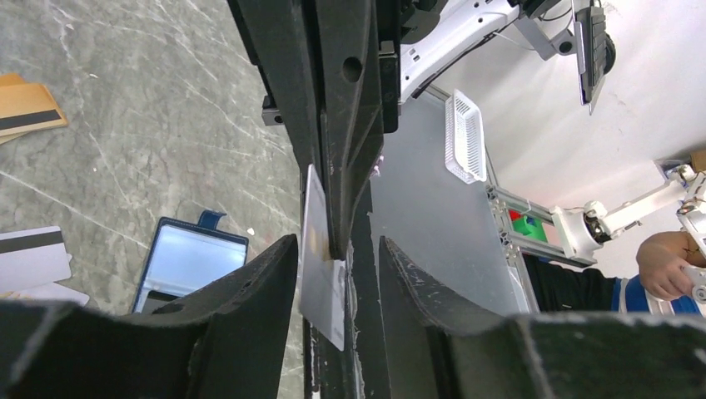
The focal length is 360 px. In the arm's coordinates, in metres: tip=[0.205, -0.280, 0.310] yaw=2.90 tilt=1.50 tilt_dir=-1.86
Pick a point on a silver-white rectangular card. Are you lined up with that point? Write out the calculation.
Silver-white rectangular card: at (322, 302)
Spot straight below the gripper: (331, 248)
Offset right in the image ≈ -0.002 m
Offset up in the image ≈ -0.024 m
Image right, in the arm's axes = (cos(yaw), sin(yaw)) = (cos(2.90), sin(2.90)) = (-0.971, 0.239)
Image up, in the arm's axes = (-sin(yaw), cos(yaw)) = (-0.239, -0.971)
Move = offset right × image right + offset up × image up = -0.002 × (-0.971, 0.239) + (-0.024) × (-0.239, -0.971) = (0.008, 0.023) m
Goal = tip + move = (0.205, -0.280) + (0.008, 0.023) = (0.213, -0.257) m
Length of the move = √(0.008² + 0.023²) = 0.024 m
Lined up (within 0.02 m)? 0.024 ≥ 0.02, so no
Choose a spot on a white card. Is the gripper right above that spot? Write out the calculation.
White card: at (32, 249)
Spot straight below the gripper: (331, 248)
Offset right in the image ≈ -0.151 m
Offset up in the image ≈ 0.072 m
Image right, in the arm's axes = (cos(yaw), sin(yaw)) = (cos(2.90), sin(2.90)) = (-0.971, 0.239)
Image up, in the arm's axes = (-sin(yaw), cos(yaw)) = (-0.239, -0.971)
Move = offset right × image right + offset up × image up = -0.151 × (-0.971, 0.239) + 0.072 × (-0.239, -0.971) = (0.129, -0.106) m
Goal = tip + move = (0.205, -0.280) + (0.129, -0.106) = (0.334, -0.386) m
Length of the move = √(0.129² + (-0.106)²) = 0.167 m
Lined up (within 0.02 m)? 0.167 ≥ 0.02, so no
